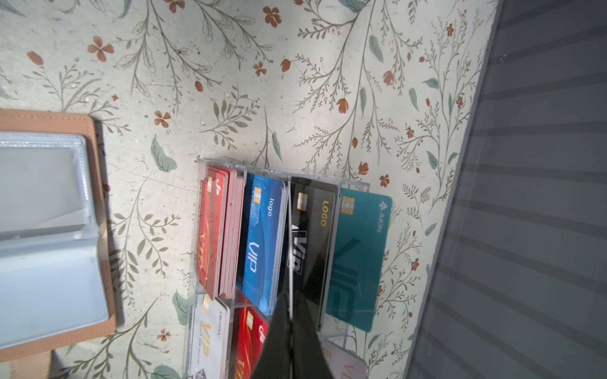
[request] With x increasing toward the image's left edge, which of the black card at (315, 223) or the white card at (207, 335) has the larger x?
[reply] the white card
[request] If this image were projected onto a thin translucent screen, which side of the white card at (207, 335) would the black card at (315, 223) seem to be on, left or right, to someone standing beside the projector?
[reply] right
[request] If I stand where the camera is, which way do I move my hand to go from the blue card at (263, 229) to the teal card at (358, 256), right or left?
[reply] right
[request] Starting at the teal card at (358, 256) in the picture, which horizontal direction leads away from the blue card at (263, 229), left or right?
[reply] right
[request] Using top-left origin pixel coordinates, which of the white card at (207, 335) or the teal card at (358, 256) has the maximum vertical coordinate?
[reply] the white card
